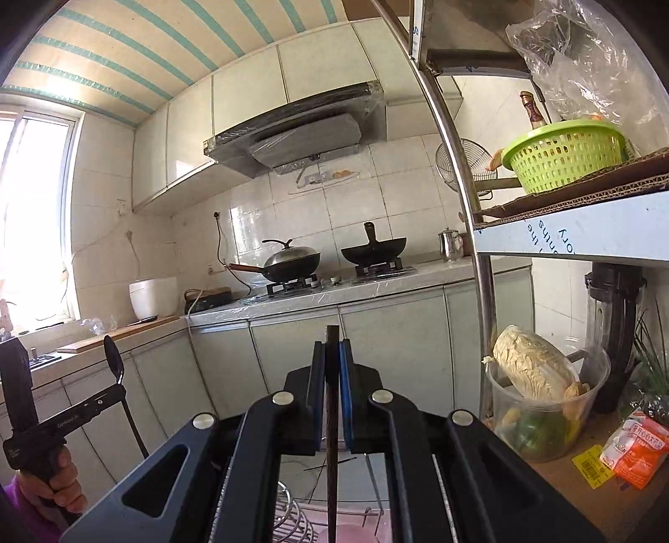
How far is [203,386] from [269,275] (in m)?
0.675

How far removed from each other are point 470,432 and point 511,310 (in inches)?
38.79

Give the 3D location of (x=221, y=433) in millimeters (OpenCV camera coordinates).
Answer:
(-36, 48, 67)

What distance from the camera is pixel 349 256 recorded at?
1179 mm

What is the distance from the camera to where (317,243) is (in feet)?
4.967

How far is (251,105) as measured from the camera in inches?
42.28

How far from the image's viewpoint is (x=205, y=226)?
1664 mm

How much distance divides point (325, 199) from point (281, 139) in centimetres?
45.8

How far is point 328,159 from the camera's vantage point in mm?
1429

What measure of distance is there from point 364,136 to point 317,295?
99.6cm

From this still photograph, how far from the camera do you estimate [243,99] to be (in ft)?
3.535

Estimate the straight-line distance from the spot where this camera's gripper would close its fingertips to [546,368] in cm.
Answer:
40.3

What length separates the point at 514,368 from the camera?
339 mm

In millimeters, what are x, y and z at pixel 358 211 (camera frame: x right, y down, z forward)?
(150, -419, 1442)

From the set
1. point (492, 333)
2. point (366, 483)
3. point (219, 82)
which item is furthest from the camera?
point (219, 82)

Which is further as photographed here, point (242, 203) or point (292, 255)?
point (242, 203)

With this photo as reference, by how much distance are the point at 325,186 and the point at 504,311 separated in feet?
3.846

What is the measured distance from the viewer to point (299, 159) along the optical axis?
1.438 m

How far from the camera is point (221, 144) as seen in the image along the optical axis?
1.022 metres

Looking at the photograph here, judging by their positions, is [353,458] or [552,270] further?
[353,458]

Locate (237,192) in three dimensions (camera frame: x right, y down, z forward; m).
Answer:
(-0.648, -0.626, 1.584)

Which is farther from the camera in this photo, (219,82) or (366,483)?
(219,82)

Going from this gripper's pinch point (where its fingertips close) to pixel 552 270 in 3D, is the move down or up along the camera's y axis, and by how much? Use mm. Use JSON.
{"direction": "up", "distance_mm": 85}

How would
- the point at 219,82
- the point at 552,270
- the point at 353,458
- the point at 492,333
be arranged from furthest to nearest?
the point at 219,82, the point at 353,458, the point at 552,270, the point at 492,333

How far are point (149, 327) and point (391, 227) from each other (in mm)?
1342

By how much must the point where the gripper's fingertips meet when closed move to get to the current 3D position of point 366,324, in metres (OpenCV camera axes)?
(0.122, 0.109, 0.805)

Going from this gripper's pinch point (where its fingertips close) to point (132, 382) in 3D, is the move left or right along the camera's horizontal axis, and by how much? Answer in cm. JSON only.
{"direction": "left", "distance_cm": 78.5}
